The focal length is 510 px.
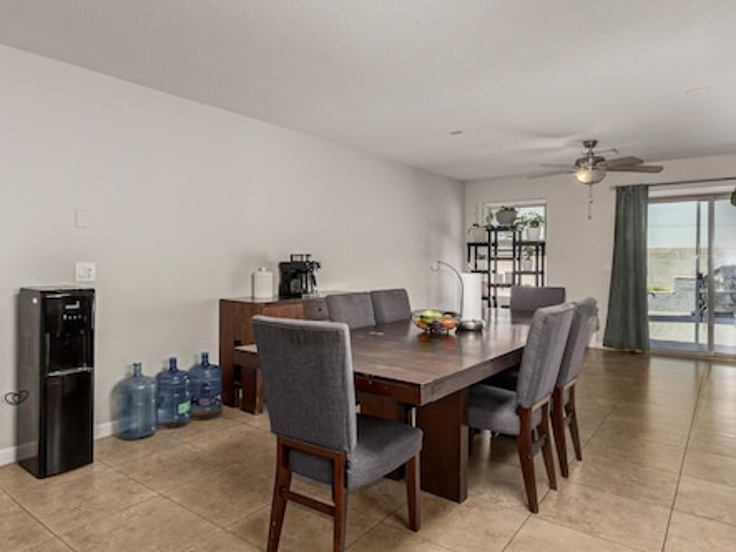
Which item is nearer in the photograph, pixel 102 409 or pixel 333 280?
pixel 102 409

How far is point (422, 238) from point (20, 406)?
17.3ft

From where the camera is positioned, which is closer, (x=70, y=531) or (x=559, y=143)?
(x=70, y=531)

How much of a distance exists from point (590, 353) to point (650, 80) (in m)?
4.00

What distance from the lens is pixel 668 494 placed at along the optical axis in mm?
2869

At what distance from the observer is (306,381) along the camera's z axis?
73.5 inches

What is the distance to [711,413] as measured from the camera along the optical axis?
14.3ft

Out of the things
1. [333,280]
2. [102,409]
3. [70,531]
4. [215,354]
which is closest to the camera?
[70,531]

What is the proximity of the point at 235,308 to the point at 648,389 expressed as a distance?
3.87 m

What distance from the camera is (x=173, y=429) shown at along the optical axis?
3.52 metres

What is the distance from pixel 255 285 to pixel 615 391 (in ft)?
11.2

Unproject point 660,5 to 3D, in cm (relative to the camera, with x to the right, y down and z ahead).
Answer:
(142, -133, 262)

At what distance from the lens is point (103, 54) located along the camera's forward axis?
2895mm

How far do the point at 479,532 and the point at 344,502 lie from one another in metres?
0.80

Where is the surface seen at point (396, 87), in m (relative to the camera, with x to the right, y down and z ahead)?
(0.19, -1.38, 3.69)

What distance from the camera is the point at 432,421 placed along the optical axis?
107 inches

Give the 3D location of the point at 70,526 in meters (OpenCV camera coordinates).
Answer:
(-1.36, 1.14, 2.22)

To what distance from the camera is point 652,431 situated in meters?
3.86

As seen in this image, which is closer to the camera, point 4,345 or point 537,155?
point 4,345

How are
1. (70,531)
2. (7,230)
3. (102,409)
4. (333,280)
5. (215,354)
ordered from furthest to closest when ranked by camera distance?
1. (333,280)
2. (215,354)
3. (102,409)
4. (7,230)
5. (70,531)

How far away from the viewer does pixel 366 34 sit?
279 centimetres

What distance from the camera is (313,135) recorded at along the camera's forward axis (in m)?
5.05

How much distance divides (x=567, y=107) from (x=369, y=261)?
270 centimetres
